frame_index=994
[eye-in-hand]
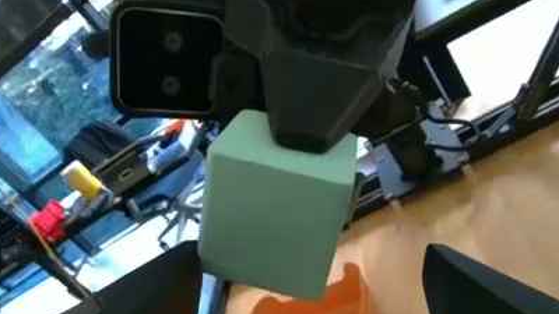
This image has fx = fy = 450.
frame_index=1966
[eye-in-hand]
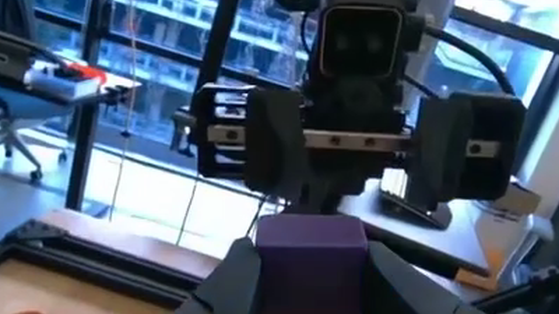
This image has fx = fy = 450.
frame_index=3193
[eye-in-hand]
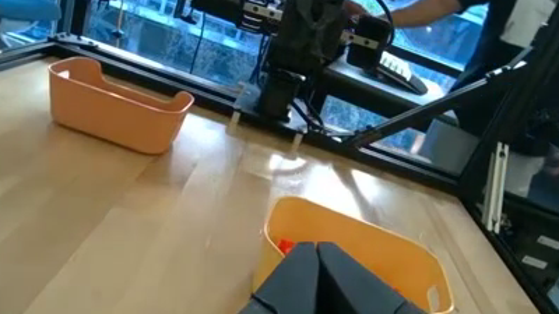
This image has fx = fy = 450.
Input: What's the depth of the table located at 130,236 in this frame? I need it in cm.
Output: Around 37.3 centimetres
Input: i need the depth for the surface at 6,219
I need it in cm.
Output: Around 33.9 centimetres
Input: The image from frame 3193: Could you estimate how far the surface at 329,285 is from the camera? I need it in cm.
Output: Around 8.3 centimetres
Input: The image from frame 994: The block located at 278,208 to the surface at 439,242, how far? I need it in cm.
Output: Around 50.4 centimetres
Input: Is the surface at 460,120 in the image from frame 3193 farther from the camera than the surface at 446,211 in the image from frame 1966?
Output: No
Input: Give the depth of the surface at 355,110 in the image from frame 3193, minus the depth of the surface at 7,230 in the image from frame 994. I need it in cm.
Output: -95.6 centimetres
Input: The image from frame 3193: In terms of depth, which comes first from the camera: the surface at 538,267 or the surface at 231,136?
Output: The surface at 231,136
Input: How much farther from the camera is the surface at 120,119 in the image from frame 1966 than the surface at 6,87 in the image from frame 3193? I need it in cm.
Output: 259.9 centimetres
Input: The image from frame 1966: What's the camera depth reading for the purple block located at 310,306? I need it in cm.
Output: Around 9.8 centimetres
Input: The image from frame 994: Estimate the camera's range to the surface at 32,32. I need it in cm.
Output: Around 335.3 centimetres
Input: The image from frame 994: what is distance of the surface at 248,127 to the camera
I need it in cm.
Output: Around 10.7 centimetres
